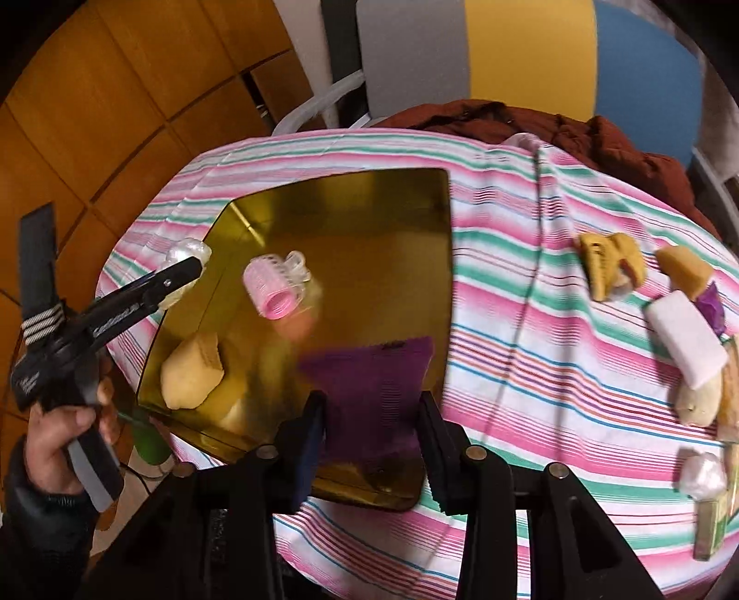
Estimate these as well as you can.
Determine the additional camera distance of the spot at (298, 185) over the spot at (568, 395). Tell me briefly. About 12.0 cm.
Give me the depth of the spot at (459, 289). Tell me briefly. 22.9 cm from the camera.
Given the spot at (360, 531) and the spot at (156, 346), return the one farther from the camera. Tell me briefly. The more distant is the spot at (156, 346).
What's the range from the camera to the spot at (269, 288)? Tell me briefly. Close to 23.7 cm.
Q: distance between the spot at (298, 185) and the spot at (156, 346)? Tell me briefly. They're about 23.1 cm apart.
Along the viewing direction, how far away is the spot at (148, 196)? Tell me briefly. The spot at (148, 196) sits about 66.1 cm away.
